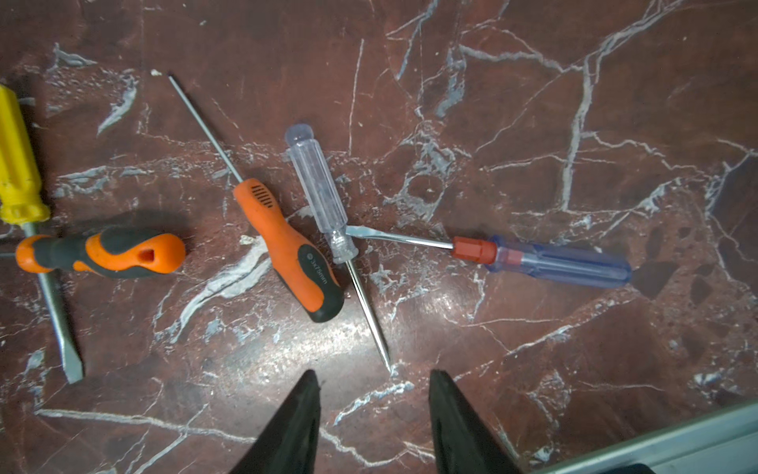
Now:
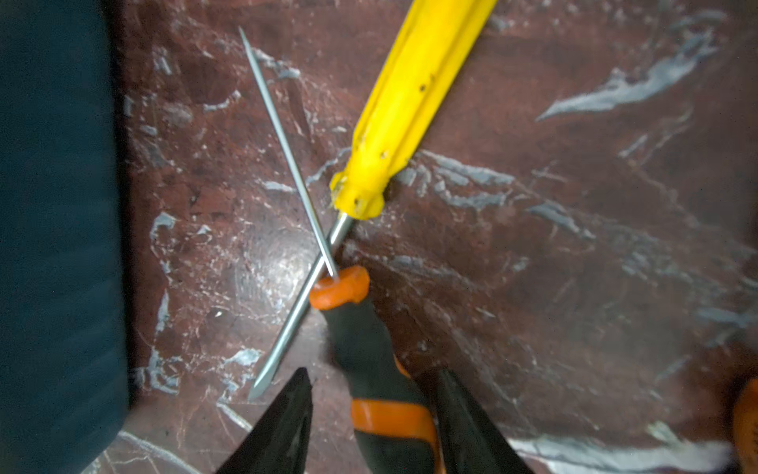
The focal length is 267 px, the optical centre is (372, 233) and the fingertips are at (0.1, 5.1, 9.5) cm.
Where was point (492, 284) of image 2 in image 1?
[131, 219]
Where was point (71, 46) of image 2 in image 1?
out of view
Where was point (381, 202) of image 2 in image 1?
[38, 208]
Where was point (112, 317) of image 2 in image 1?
out of view
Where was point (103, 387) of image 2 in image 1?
out of view
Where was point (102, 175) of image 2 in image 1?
out of view
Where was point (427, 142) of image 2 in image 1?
[58, 171]
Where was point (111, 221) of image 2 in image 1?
out of view
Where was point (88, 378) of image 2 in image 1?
out of view
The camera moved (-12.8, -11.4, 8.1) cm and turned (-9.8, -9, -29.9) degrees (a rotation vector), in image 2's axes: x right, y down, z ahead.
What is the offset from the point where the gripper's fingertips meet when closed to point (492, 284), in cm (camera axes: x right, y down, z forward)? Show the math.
Same point in image 1: (131, 219)
Lens distortion: small
With the camera's turn undone = (131, 219) rotated by (9.8, 9, 29.9) degrees = (232, 75)
Disparity in x = 232 - 492 = -260 px
Pixels from centre = 232 - 372 = -140 px
Depth = (focal length · move right - pixels from centre · move ahead) / disparity = (267 · (-12.8) - (-140) · 8.1) / (-260) = (-3417.6 - (-1134)) / (-260) = -2283.6 / (-260) = 8.8 cm
Right of the camera = (x - centre x) · depth / focal length = (492 - 372) · 8.8 / 267 = 4.0 cm
Down from the camera = (y - centre y) · depth / focal length = (284 - 233) · 8.8 / 267 = 1.7 cm
From the fingertips = (right, down, depth) - fingertips = (4.0, 1.7, 8.8) - (0.1, 5.1, 9.5) = (3.9, -3.4, -0.7) cm
Between the fingers? no
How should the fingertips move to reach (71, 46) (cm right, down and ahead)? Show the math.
Same point in image 1: out of view, so can't triangulate
Depth ≈ 8.3 cm
Right of the camera ≈ -9.4 cm
Down from the camera ≈ -5.5 cm
From the fingertips = (right, down, depth) - fingertips = (-9.4, -5.5, 8.3) - (0.1, 5.1, 9.5) = (-9.5, -10.6, -1.2) cm
Between the fingers? no
